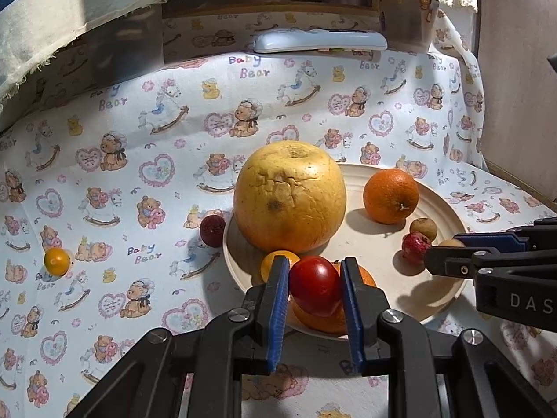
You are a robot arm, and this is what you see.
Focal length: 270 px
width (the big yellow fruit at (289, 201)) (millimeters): 81
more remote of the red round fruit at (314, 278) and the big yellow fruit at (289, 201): big yellow fruit
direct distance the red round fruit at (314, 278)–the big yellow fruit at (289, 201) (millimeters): 70
